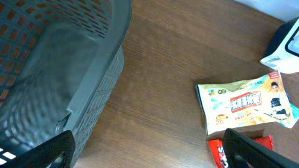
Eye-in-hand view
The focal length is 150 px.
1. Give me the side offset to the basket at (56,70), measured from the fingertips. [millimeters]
left by 248 mm
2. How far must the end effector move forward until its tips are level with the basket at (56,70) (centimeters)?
about 30.4 cm
